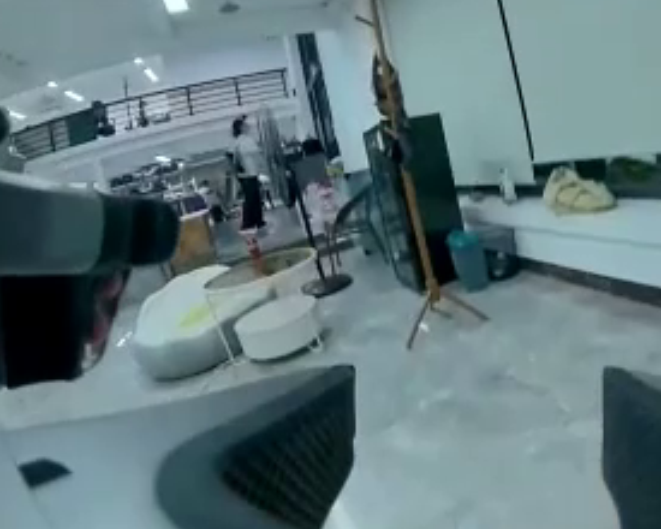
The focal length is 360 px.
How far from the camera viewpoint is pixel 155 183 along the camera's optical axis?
8.080 metres

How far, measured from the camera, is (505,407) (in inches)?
39.97

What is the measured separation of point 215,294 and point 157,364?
0.608m

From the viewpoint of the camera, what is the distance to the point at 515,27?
1503 millimetres

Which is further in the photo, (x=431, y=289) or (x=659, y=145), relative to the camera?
(x=431, y=289)

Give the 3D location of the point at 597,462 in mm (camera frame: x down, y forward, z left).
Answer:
(518, 682, -583)

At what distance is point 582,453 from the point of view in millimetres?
733

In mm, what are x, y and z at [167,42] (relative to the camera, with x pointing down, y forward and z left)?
(-2287, 3696, 1962)

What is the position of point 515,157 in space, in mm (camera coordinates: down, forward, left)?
(-628, 1888, -1069)

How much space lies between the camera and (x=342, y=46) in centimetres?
399.7

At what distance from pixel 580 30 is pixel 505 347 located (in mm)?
1443

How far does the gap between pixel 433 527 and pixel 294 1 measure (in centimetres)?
456.2

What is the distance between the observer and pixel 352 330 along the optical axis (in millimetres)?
1978

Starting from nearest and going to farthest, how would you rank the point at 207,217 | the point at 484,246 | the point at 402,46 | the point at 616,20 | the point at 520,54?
the point at 616,20, the point at 520,54, the point at 484,246, the point at 402,46, the point at 207,217

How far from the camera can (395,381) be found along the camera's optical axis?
1394mm

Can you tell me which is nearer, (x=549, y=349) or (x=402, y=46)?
(x=549, y=349)

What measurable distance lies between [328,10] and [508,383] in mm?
4440

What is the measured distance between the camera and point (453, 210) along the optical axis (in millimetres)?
2051

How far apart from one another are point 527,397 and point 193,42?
14.749 ft

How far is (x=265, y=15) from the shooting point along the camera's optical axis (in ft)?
12.270

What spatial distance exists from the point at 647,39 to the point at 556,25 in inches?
20.53

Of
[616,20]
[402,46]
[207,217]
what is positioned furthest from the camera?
[207,217]

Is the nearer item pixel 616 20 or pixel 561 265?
pixel 616 20
